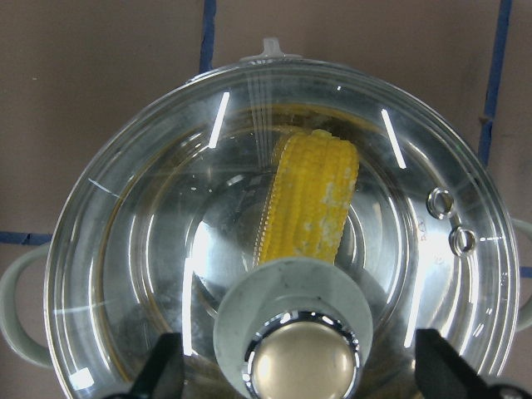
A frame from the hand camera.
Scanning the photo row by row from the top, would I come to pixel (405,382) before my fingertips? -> no
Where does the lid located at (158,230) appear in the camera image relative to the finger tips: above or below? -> above
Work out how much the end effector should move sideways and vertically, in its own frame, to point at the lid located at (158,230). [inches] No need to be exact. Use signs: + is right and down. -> [-3, -1]
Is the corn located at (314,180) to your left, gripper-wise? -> no
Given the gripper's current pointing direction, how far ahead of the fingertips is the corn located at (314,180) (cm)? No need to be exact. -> 8
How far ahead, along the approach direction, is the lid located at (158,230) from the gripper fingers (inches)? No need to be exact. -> 4
